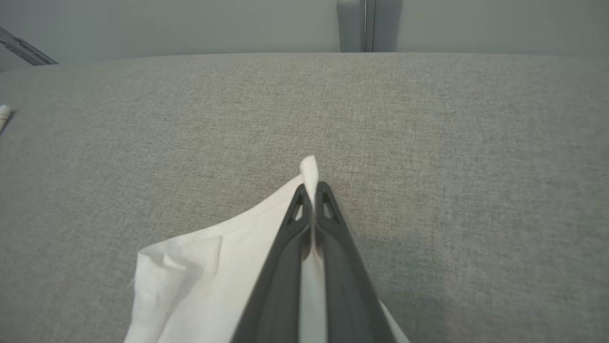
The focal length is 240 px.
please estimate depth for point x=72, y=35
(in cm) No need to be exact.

59 centimeters.

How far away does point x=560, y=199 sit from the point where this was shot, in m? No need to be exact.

0.12 meters.

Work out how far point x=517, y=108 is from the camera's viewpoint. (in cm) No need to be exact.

15 centimeters.

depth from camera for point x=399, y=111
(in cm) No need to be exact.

16 centimeters.

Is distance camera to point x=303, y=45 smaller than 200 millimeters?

No.

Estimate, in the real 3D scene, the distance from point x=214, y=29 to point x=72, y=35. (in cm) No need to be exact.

44 centimeters.

